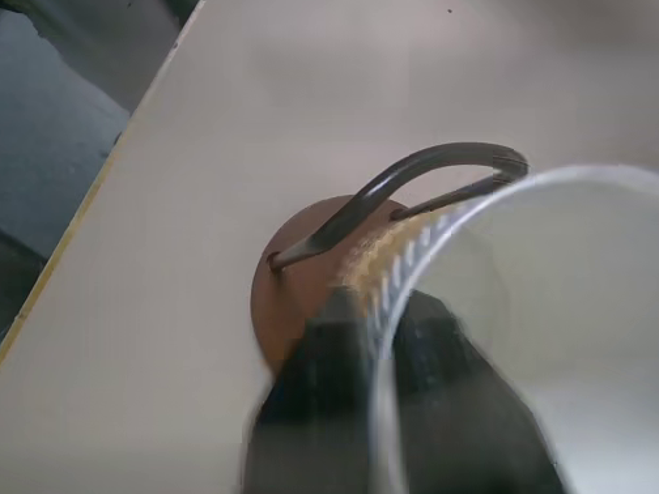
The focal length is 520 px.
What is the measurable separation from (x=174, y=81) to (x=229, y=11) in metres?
0.044

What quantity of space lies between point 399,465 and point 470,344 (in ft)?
0.061

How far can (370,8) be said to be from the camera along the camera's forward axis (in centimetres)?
26.0

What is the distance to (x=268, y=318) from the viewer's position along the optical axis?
0.227m

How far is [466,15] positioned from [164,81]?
6.23 inches

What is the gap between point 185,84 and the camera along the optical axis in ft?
0.777

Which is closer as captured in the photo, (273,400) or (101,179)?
(273,400)

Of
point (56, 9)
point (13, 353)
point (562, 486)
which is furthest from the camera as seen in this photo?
point (56, 9)

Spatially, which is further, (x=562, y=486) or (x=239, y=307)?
(x=239, y=307)

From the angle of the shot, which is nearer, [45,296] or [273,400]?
[273,400]

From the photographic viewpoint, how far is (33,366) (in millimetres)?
214

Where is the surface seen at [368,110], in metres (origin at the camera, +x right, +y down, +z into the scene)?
(0.019, -0.067, 0.254)

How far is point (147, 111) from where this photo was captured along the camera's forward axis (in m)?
0.232

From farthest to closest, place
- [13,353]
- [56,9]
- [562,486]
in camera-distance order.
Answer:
[56,9]
[13,353]
[562,486]

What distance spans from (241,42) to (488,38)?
12.9cm

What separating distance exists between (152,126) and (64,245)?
65 mm

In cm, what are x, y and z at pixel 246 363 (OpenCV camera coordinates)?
(-3.7, 5.2, 22.7)

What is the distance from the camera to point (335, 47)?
0.254m

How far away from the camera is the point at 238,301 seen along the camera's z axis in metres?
0.229

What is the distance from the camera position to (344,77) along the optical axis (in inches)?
9.96

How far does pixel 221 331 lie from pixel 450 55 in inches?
7.05

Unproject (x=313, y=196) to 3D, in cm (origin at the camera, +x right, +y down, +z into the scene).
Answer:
(-0.8, -2.3, 24.2)

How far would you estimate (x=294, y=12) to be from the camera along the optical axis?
252 millimetres
